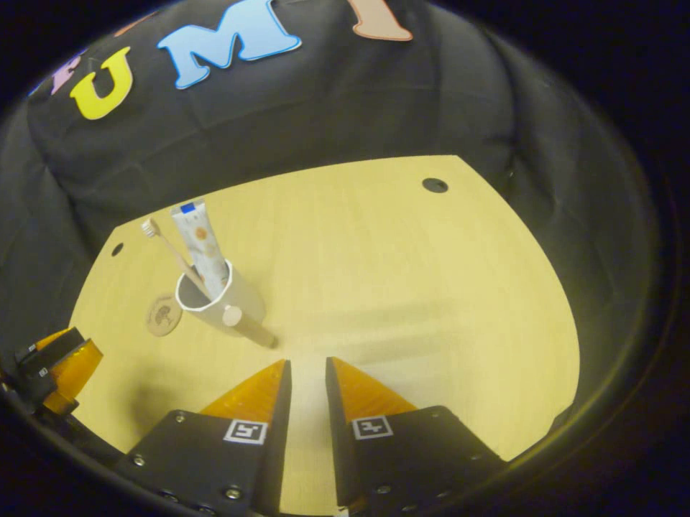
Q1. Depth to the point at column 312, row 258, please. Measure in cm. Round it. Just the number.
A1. 37

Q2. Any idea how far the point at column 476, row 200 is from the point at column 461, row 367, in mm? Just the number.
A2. 373

